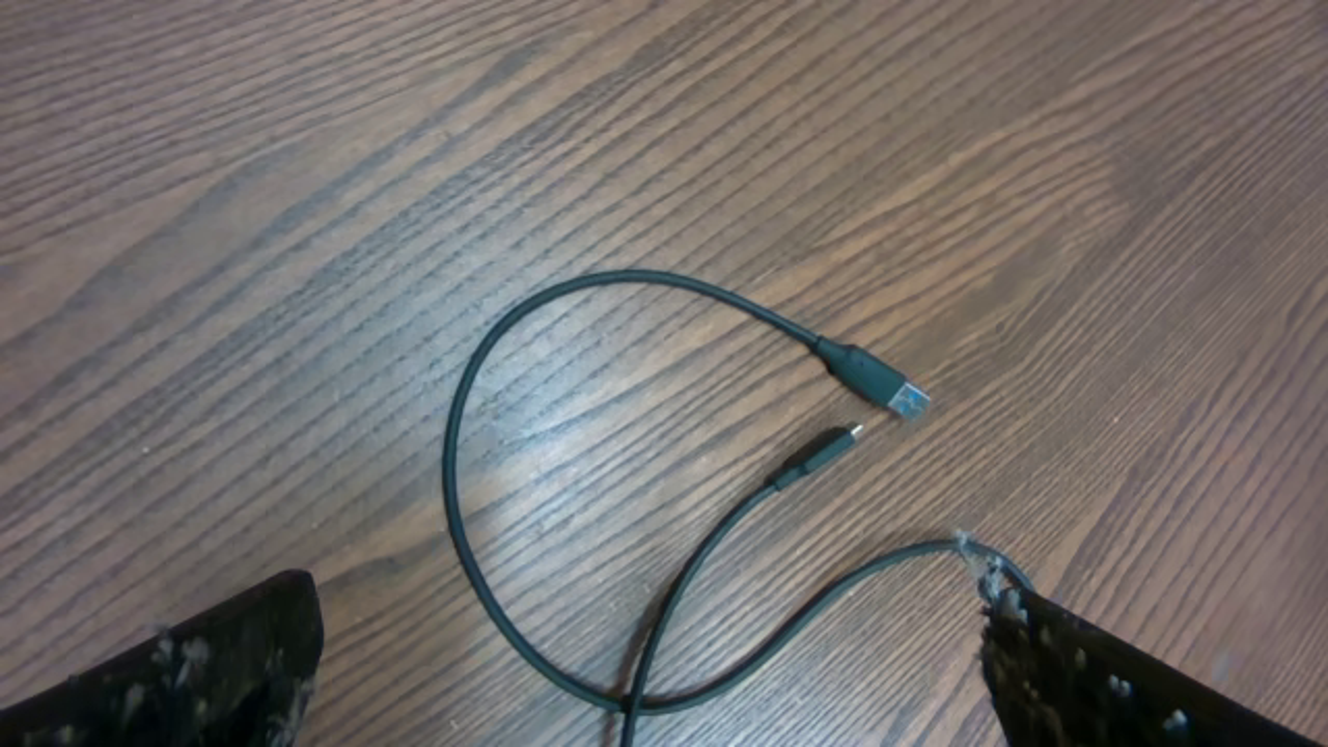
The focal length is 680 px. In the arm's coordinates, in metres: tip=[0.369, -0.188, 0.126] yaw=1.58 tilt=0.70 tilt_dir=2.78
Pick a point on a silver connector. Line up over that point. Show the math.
Silver connector: pixel (909, 401)
Spot straight below the gripper: (544, 548)
Offset right in the picture: about 0.136 m
Offset up in the picture: about 0.055 m
Picture right, in the arm's axes = (cos(yaw), sin(yaw)) = (cos(1.58), sin(1.58)) = (-0.009, 1.000)
Picture up, in the arm's axes = (-sin(yaw), cos(yaw)) = (-1.000, -0.009)
Move = offset right * picture right + offset up * picture up = 0.136 * (-0.009, 1.000) + 0.055 * (-1.000, -0.009) = (-0.056, 0.136) m
Target = tip + move = (0.369, -0.188) + (-0.056, 0.136) = (0.313, -0.052) m
Length of the move = sqrt((-0.056)^2 + 0.136^2) = 0.147 m
Lined up already (within 0.02 m)? 0.147 >= 0.02, so no
